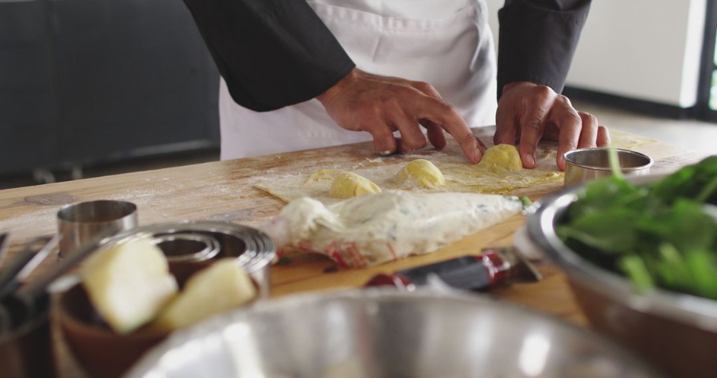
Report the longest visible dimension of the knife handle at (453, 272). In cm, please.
9.3 cm
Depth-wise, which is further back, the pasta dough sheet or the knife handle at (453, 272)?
the pasta dough sheet
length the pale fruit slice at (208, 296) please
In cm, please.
6.2 cm
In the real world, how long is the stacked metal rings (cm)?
11.3 cm
